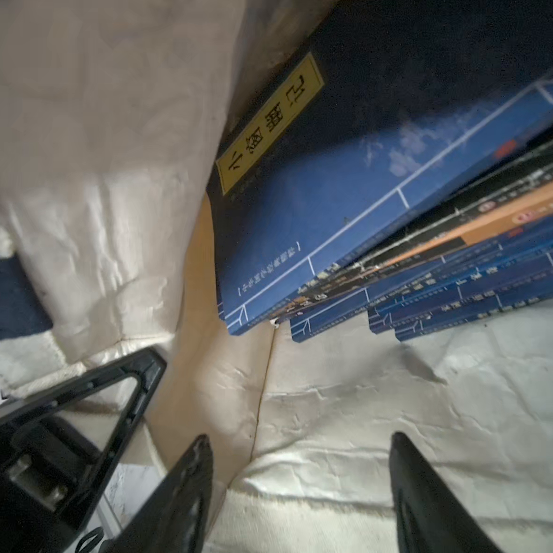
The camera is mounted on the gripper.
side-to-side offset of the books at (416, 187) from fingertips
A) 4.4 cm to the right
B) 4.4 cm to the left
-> A
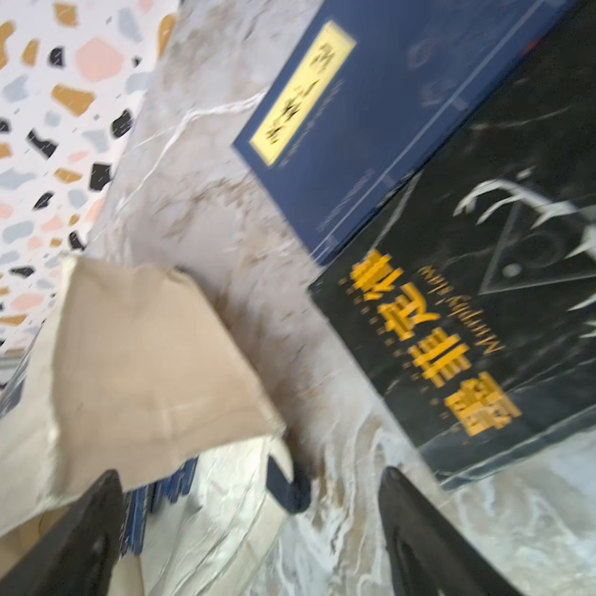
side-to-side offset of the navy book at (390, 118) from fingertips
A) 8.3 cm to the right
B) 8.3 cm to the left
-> A
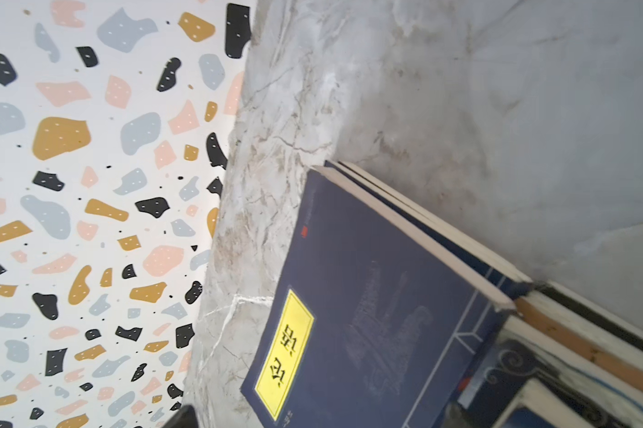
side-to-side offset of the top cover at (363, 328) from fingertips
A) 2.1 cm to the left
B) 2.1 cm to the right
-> B
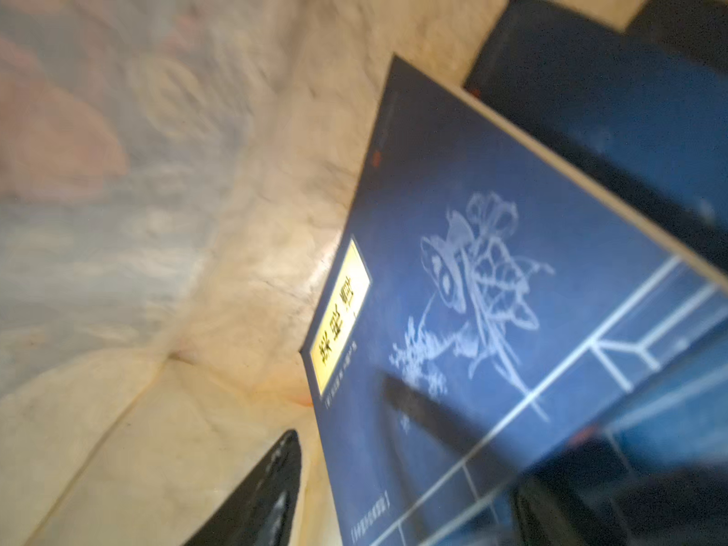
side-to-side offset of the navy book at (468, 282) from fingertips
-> 1.8 cm to the right.
